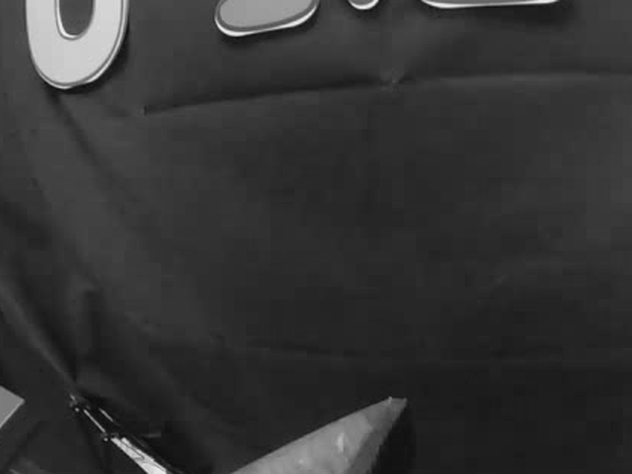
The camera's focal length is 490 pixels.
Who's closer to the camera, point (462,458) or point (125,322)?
point (462,458)
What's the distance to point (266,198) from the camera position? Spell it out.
fifty-seven centimetres
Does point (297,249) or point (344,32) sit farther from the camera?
point (297,249)
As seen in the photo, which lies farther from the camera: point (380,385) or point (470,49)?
point (380,385)
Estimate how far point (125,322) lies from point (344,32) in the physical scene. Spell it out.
sixty-eight centimetres
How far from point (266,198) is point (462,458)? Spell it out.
fifty-five centimetres
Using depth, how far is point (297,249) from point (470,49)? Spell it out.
thirty-three centimetres
